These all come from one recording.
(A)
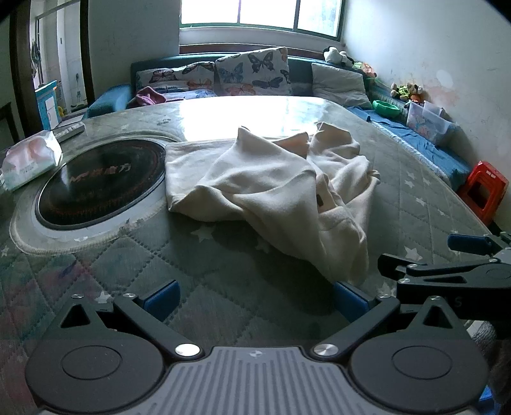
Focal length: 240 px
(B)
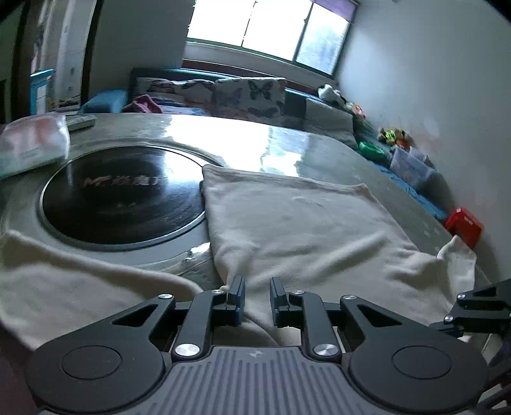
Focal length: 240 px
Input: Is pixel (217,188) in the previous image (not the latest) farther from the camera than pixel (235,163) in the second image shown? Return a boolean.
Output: False
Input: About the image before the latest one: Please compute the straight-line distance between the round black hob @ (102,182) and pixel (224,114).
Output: 0.304m.
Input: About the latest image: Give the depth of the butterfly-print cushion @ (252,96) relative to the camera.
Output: 1.741m.
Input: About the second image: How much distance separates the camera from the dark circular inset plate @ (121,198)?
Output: 0.233m.
